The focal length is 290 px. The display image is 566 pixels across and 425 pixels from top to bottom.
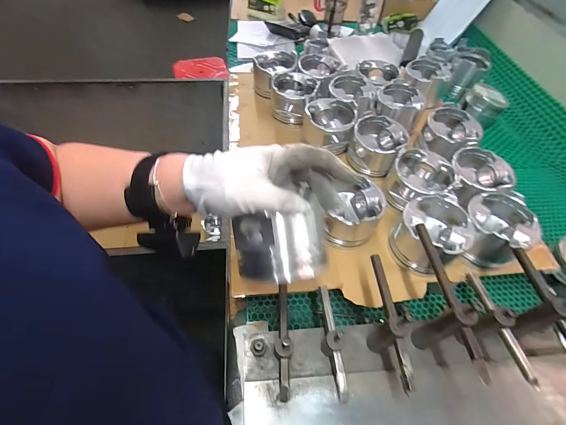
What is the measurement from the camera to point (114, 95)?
1.197 metres

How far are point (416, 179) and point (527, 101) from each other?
655mm

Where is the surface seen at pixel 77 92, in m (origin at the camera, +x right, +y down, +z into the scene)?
(-0.842, -0.490, 1.167)

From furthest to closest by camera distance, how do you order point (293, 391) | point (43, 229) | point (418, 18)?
point (418, 18), point (293, 391), point (43, 229)

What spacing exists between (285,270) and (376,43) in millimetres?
1156

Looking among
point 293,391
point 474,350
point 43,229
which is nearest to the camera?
point 43,229

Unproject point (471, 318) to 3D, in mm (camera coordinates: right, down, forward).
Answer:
(189, 106, 293)

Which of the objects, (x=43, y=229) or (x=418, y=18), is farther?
(x=418, y=18)

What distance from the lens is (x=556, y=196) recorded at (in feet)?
2.515

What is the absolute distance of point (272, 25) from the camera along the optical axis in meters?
0.993

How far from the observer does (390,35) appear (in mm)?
1141

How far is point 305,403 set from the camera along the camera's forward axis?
32.8 centimetres

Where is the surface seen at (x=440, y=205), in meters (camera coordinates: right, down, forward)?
(0.252, -0.011, 0.466)

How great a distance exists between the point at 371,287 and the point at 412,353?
10.4 centimetres

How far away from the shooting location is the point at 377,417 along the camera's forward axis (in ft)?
1.067

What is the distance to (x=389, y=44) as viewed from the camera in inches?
43.61

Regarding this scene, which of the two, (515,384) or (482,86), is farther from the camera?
(482,86)

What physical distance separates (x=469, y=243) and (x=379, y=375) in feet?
0.729

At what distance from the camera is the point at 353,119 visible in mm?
559

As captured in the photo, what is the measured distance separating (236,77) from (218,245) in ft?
1.460

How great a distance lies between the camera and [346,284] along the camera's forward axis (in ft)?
1.470

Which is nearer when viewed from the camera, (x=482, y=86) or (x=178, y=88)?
(x=482, y=86)

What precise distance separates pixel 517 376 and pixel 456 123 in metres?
0.461
